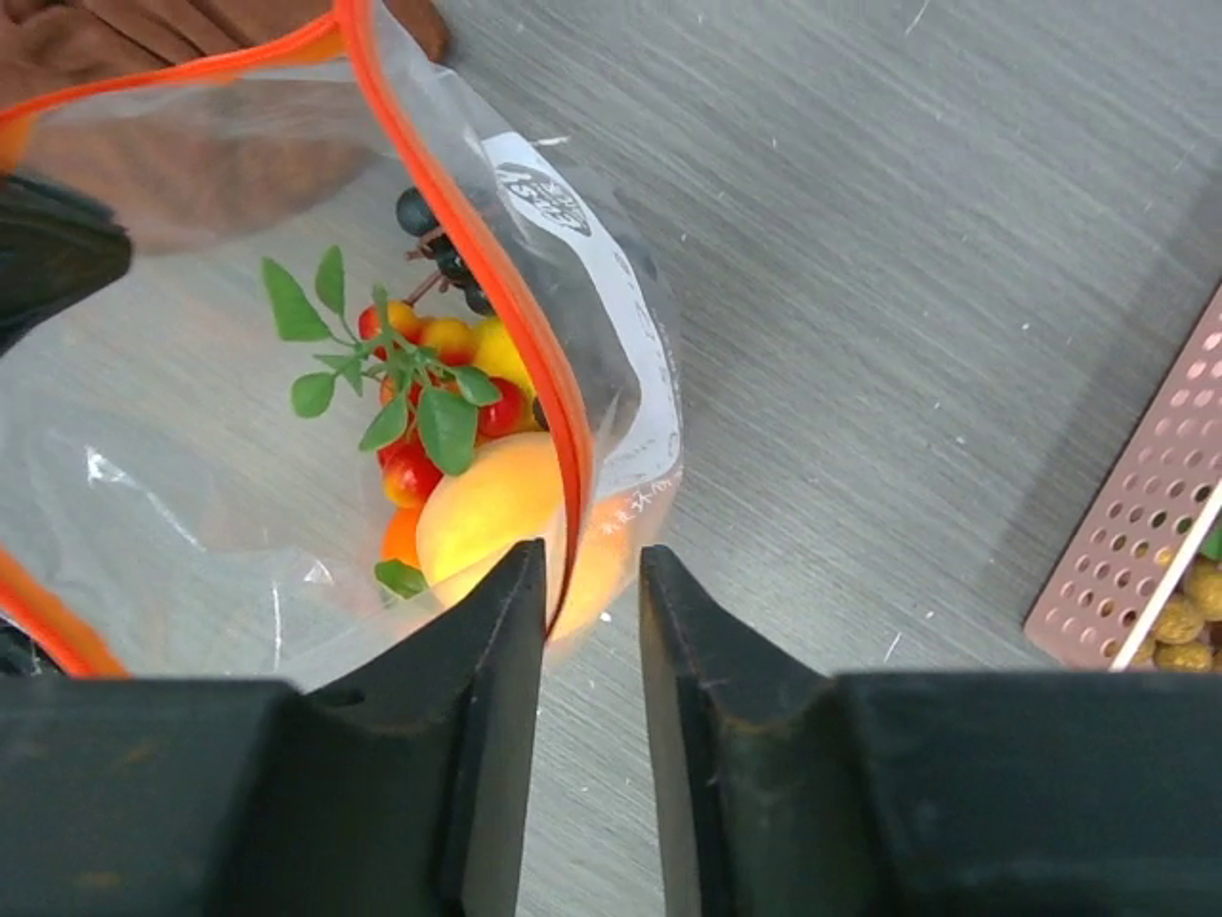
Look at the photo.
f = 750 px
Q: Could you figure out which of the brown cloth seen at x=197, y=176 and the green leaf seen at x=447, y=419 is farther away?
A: brown cloth
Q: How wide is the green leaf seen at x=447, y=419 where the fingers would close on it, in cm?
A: 1.9
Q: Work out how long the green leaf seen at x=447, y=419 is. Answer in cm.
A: 2.9
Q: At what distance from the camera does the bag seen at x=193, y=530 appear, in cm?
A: 39.7
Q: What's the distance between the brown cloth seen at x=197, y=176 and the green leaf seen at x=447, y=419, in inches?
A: 8.8
